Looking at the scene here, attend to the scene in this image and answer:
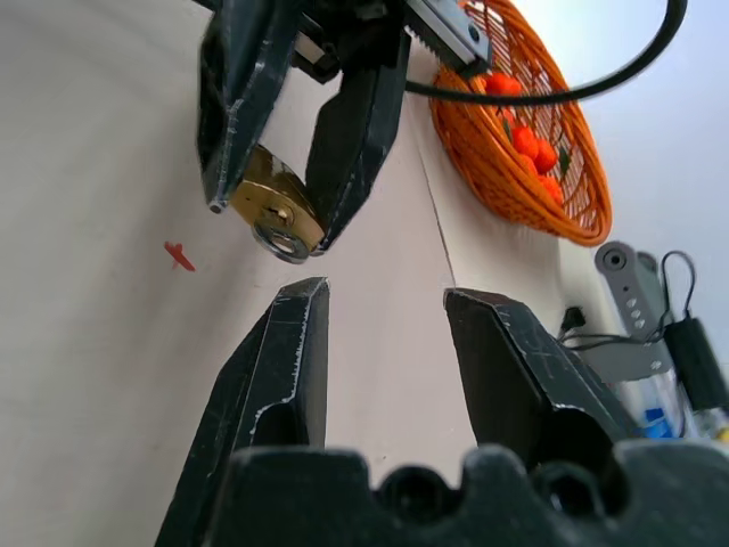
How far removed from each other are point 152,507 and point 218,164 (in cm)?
12.3

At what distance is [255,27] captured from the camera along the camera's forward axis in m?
0.094

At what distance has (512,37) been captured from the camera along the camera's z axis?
1.581ft

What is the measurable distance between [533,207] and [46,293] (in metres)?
0.318

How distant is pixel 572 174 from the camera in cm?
49.9

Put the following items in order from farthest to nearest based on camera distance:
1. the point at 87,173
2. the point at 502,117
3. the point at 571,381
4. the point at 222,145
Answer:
the point at 502,117 > the point at 87,173 > the point at 222,145 > the point at 571,381

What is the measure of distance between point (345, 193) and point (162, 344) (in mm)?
102

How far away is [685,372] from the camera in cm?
42.4

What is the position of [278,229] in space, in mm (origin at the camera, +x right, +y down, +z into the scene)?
(-20, -10, 108)

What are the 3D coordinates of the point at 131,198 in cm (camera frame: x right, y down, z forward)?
(-9.5, -3.1, 18.6)

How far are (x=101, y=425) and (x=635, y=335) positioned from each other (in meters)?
0.454

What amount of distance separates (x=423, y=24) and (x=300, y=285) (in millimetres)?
85

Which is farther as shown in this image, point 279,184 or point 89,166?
point 89,166

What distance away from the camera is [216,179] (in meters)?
0.092

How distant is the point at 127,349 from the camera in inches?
6.40

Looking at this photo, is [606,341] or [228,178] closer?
[228,178]

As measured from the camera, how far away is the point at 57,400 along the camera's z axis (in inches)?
5.56

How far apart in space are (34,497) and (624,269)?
480 millimetres

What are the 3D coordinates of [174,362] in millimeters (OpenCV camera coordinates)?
(-72, 35, 173)

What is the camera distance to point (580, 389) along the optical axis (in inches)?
2.56

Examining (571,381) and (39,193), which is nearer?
(571,381)

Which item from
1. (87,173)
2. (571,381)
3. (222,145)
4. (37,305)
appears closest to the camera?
(571,381)

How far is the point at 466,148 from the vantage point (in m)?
0.365
